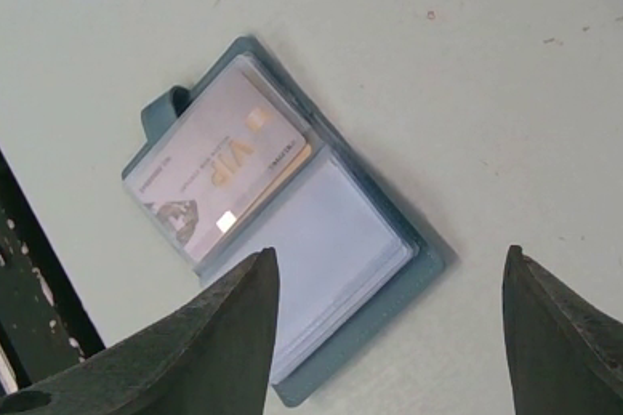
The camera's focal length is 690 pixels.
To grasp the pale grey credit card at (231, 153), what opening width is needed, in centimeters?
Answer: 5.9 cm
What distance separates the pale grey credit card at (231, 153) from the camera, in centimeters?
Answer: 34.1 cm
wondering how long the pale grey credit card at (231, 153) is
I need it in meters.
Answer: 0.084 m
